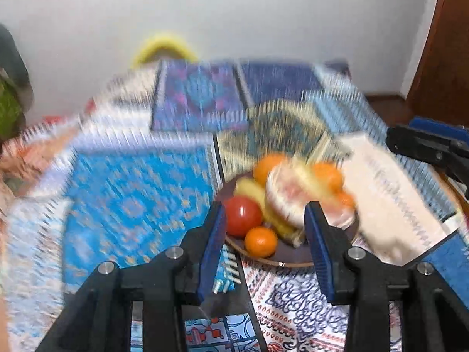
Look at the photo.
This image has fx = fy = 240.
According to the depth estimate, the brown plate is 24 centimetres from the camera.
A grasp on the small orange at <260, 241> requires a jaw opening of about 3 centimetres.
